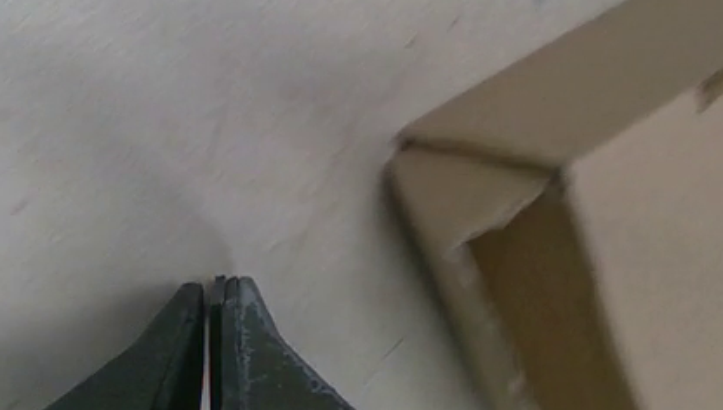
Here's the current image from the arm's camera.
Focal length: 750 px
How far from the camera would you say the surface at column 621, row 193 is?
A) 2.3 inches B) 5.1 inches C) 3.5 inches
B

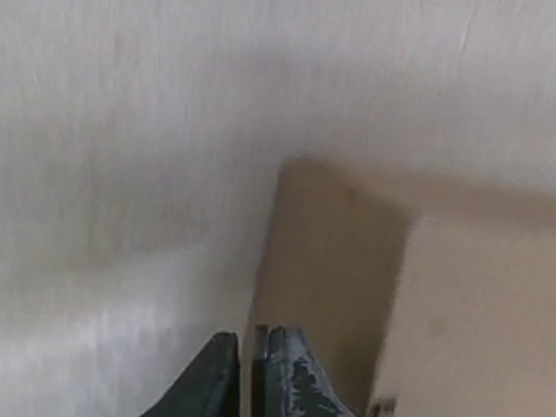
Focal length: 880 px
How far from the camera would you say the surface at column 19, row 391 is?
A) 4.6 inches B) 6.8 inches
B

